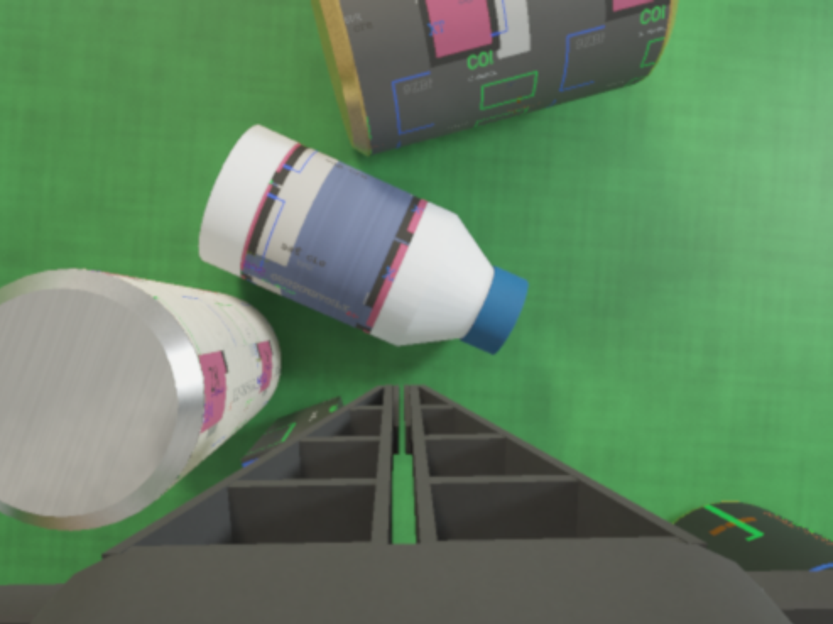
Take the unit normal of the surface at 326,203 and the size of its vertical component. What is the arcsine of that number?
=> 73 deg
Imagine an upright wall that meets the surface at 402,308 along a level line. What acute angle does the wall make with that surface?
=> 58 deg
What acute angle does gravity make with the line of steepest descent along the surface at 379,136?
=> 16 deg
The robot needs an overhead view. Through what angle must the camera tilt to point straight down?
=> 4 deg
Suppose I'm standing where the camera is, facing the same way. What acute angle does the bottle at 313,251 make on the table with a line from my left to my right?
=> 24 deg
